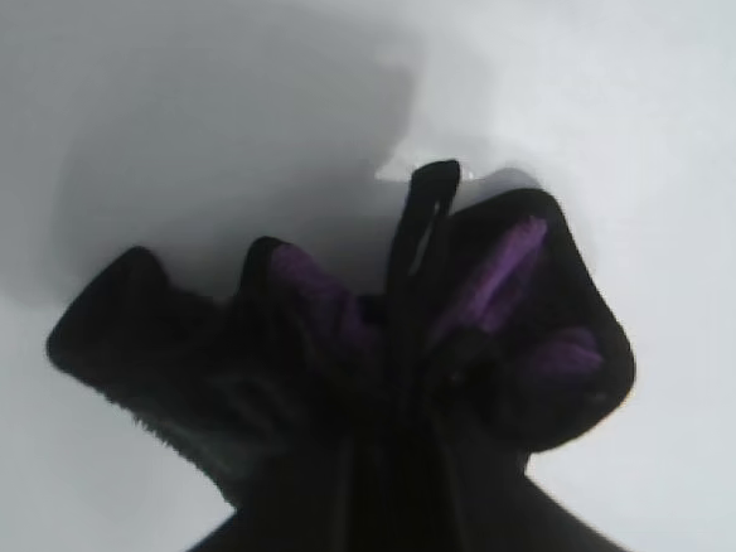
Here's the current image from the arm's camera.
What depth would a depth sensor at the camera report for point (690,506)? 202mm.
Estimate the camera's range to point (372,284). 148mm.
how far away is point (233,35) from the camera in this shot 122mm.
What is the depth value of point (507,258)? 130mm.
What's the camera depth reading for point (407,43)? 128mm.
Range to point (354,396)? 110mm.
what depth is point (276,382) at 116mm.
How far is point (354,396) from point (407,43)? 70mm.
